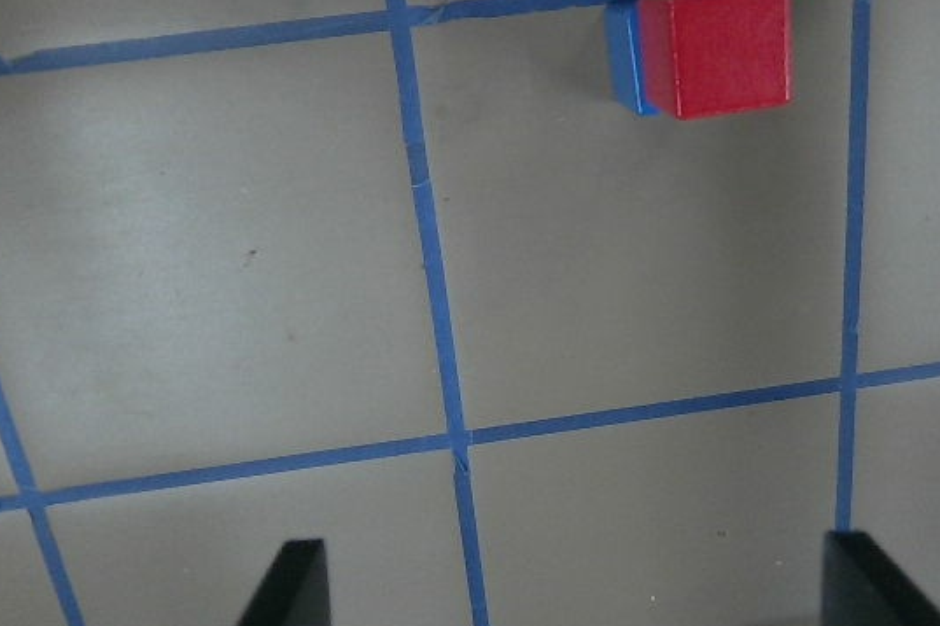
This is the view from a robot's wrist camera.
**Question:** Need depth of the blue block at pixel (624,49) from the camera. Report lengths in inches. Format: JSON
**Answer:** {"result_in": 15.1}

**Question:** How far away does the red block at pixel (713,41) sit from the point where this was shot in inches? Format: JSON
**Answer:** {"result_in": 12.8}

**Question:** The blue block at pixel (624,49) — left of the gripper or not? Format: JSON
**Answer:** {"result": false}

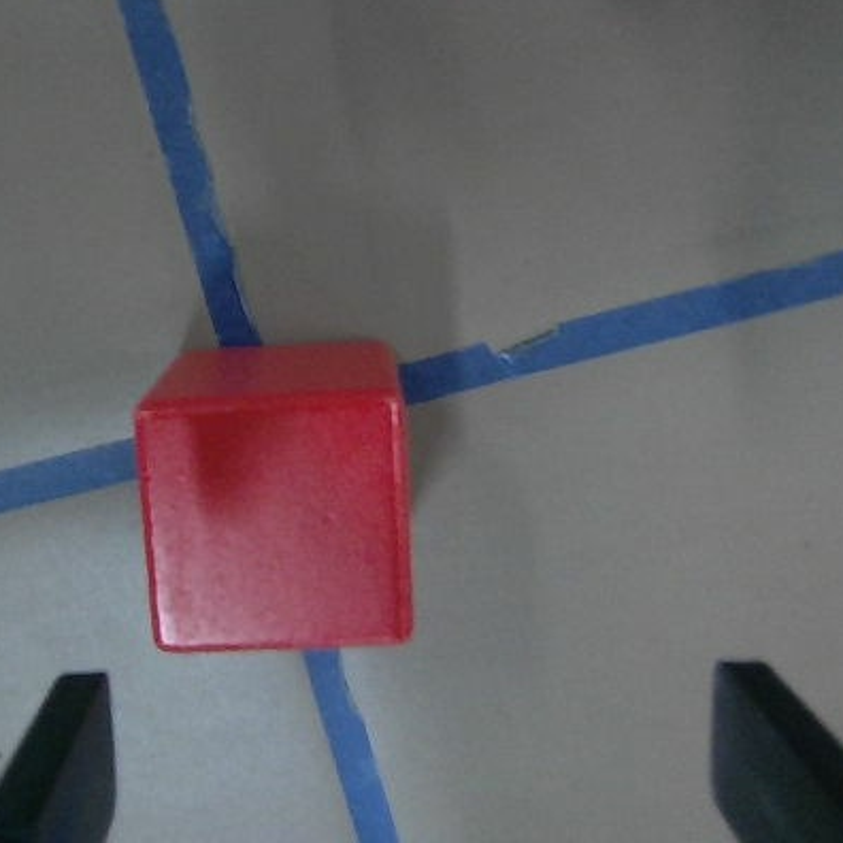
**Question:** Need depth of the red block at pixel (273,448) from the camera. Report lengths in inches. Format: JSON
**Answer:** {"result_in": 7.0}

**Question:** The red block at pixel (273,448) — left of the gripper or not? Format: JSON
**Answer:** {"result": true}

